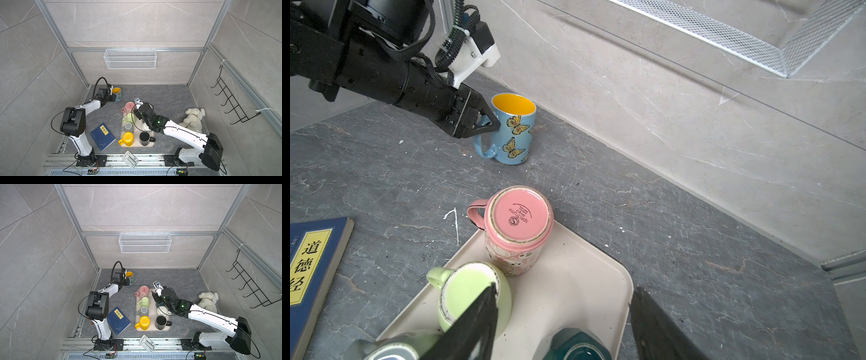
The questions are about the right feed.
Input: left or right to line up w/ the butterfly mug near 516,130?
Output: left
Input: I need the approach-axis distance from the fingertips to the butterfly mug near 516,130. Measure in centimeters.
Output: 32.1cm
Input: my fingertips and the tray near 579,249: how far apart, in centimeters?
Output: 28.1cm
